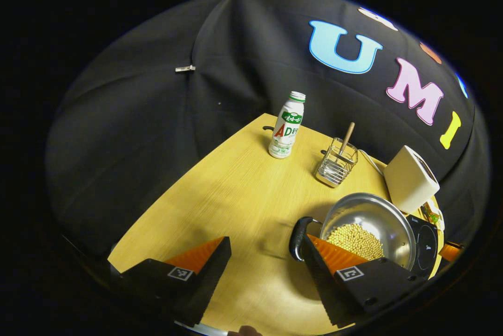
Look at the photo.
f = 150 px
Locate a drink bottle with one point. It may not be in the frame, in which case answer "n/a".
(287,125)
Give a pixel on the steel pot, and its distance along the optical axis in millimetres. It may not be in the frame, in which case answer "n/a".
(373,213), 281 millimetres
